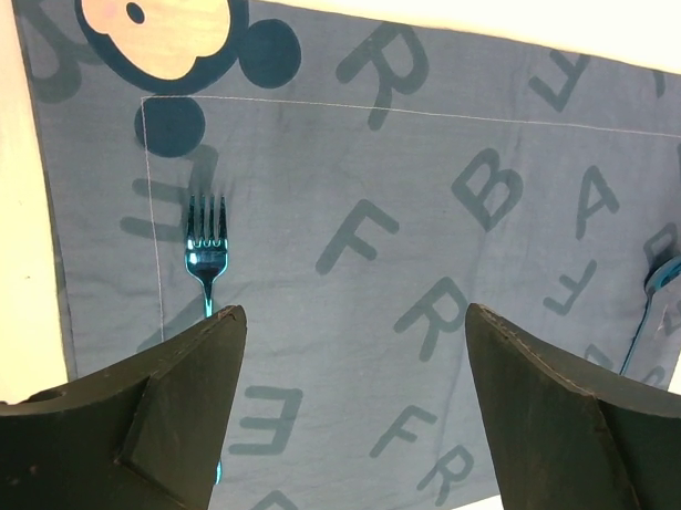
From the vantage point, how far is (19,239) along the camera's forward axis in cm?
22.4

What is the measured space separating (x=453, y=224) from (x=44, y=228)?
24.9 cm

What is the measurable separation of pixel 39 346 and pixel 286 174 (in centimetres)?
16.9

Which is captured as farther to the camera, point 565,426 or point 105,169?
point 105,169

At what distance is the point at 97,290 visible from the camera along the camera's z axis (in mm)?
243

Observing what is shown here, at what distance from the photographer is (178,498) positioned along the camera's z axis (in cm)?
9.5

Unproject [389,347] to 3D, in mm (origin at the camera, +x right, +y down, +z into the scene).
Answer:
(37, 70, 323)

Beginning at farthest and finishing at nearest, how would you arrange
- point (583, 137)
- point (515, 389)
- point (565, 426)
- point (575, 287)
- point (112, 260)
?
point (575, 287)
point (583, 137)
point (112, 260)
point (515, 389)
point (565, 426)

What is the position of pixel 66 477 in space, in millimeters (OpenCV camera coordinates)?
(-39, 32, 61)

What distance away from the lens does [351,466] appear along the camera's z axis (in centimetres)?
35.0

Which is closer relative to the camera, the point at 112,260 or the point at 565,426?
the point at 565,426

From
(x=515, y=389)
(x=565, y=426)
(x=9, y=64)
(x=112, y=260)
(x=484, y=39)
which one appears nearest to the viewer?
(x=565, y=426)

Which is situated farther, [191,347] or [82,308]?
[82,308]

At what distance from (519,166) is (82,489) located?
0.318 meters

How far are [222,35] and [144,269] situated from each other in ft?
0.439

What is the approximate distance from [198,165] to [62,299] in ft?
0.344

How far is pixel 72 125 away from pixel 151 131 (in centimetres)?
3.6

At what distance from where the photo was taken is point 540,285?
0.358 m

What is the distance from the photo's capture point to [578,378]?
3.20 inches

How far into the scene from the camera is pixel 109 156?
225 millimetres

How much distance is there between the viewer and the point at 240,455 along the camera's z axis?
31.0 cm

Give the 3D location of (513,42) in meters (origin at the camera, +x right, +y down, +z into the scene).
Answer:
(0.114, -0.141, 0.283)

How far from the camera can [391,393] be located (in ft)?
1.109
